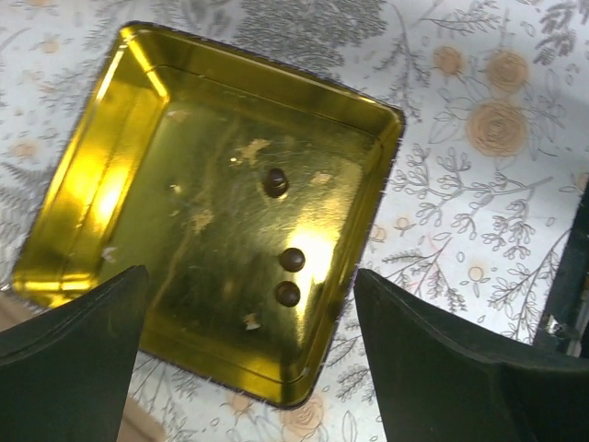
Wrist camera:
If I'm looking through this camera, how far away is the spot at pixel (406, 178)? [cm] 26.6
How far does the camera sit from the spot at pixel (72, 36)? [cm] 27.3
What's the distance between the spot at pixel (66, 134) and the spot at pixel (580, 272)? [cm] 35.6
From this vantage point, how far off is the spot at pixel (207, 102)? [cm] 26.3
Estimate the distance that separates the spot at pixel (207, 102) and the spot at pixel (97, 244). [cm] 11.8
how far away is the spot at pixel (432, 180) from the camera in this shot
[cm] 26.6
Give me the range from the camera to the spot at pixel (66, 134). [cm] 26.2
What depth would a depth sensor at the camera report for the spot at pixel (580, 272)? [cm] 27.1
